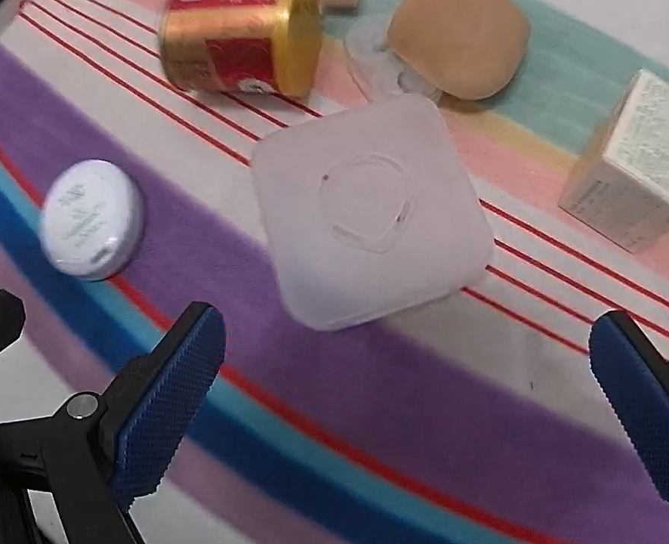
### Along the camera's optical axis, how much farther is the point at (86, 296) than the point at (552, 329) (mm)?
roughly 28 millimeters

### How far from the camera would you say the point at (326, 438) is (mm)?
roughly 177 millimeters

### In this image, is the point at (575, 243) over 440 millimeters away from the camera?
no

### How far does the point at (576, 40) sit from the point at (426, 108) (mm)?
roughly 97 millimeters

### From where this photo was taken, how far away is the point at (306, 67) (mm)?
roughly 193 millimeters

